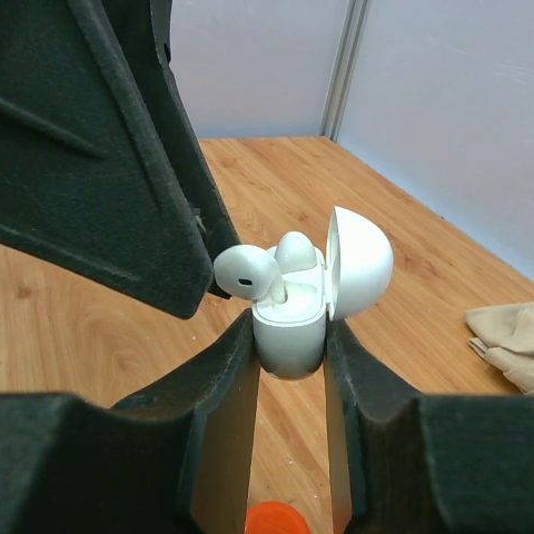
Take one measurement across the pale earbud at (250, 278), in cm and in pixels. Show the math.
Actual size ≈ 1.4 cm
Endpoints: (248, 298), (254, 246)
Size in pixels = sqrt((254 - 248)^2 + (298 - 246)^2) = 52 px
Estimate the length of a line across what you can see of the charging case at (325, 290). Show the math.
Actual size ≈ 5.0 cm
Endpoints: (263, 365), (378, 228)
Size in pixels = sqrt((378 - 263)^2 + (365 - 228)^2) = 179 px
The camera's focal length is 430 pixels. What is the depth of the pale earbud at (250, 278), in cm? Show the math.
Depth = focal length * actual size / size in pixels = 430 * 1.4 / 52 = 11.6 cm
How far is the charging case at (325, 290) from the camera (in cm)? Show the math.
Depth = focal length * actual size / size in pixels = 430 * 5.0 / 179 = 12.0 cm
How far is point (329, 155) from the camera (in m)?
0.848
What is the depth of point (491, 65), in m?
0.635
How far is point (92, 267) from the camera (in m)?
0.087
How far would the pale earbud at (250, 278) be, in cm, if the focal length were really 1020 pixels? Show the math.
Depth = focal length * actual size / size in pixels = 1020 * 1.4 / 52 = 27.5 cm
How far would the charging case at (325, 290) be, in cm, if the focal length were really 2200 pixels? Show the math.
Depth = focal length * actual size / size in pixels = 2200 * 5.0 / 179 = 61.5 cm
